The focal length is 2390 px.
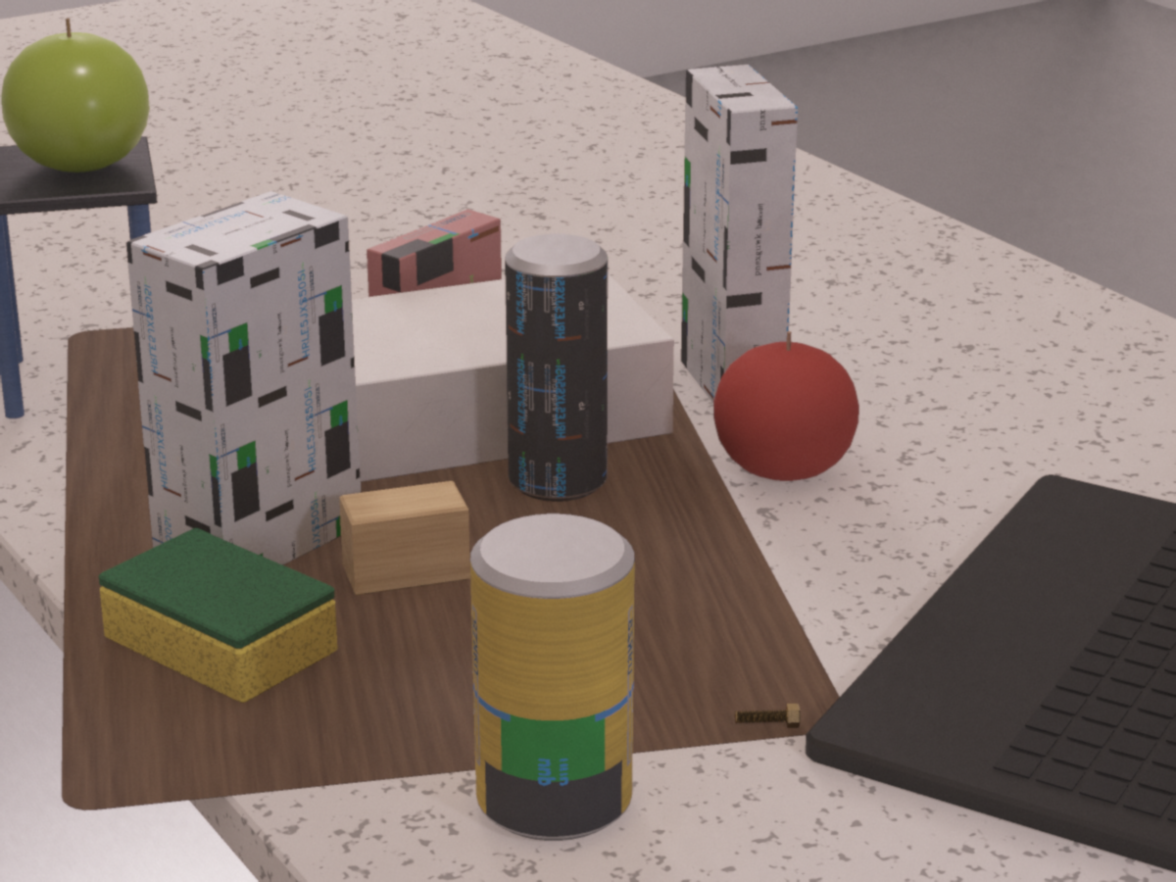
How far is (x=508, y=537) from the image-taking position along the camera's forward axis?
38.12 inches

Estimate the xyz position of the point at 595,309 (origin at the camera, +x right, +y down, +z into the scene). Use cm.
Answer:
(0.4, -6.7, 122.2)

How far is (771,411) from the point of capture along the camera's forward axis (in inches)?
49.00

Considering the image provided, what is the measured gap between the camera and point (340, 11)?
2.128 m

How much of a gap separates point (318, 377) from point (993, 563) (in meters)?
0.345

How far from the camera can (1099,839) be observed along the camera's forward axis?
0.979 metres

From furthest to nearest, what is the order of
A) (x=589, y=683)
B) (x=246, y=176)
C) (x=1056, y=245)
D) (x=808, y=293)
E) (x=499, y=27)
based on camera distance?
(x=1056, y=245) → (x=499, y=27) → (x=246, y=176) → (x=808, y=293) → (x=589, y=683)

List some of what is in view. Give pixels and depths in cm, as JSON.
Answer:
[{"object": "box", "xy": [735, 219], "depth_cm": 130.8}, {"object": "block", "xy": [405, 537], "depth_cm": 116.6}]

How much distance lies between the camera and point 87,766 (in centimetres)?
103.7

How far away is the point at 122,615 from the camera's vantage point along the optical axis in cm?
111.8

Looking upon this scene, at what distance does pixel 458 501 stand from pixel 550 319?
0.109 metres

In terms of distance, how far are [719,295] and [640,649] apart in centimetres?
28.2

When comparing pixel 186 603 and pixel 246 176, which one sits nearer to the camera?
pixel 186 603

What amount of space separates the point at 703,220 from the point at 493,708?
46.2cm

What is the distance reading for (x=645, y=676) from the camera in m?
1.105

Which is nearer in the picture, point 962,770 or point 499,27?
point 962,770

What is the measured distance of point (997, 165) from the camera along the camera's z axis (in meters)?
3.915

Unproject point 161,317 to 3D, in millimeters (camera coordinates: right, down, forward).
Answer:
(-203, -59, 1135)
